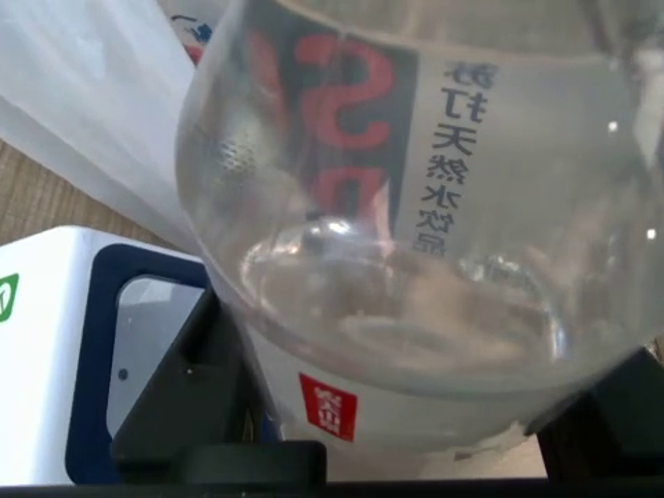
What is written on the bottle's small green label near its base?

That small label is red, with white characters.

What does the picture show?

A close-up of a clear plastic bottle with Chinese text on its label, between dark gripper parts, with a white and dark blue object and translucent white plastic on a wood-grain surface behind it.

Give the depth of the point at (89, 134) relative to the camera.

19.0 cm

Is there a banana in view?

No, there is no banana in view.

